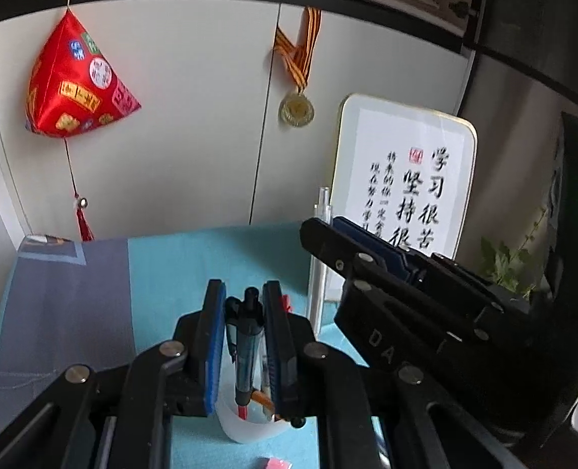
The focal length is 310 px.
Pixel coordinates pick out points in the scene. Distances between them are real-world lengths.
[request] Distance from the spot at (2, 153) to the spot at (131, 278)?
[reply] around 394 millimeters
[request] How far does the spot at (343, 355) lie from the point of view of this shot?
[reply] around 80 millimeters
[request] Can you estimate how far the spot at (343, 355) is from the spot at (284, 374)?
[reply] around 17 millimeters
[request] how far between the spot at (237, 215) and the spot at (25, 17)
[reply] around 590 millimeters
